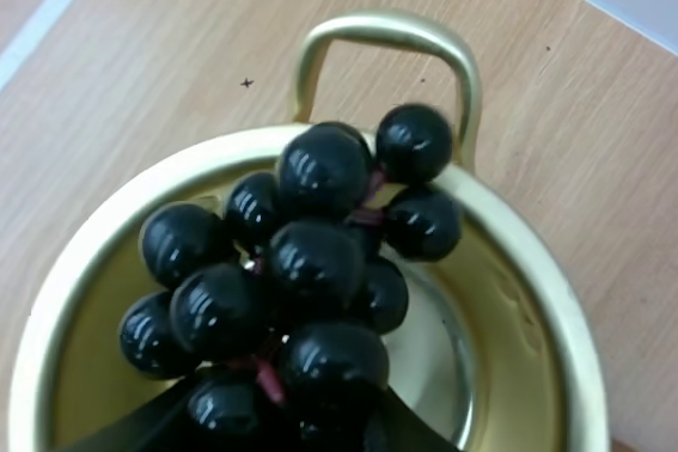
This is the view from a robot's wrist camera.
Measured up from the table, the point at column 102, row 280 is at 6.7 cm.
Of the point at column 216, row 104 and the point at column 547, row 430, the point at column 547, row 430 is higher.
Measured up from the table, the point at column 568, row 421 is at 7.1 cm.
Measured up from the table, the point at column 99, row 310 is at 6.3 cm.
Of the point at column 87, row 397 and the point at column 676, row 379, the point at column 676, row 379 is lower.
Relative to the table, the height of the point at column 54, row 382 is 6.8 cm.
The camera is 19.9 cm above the table.
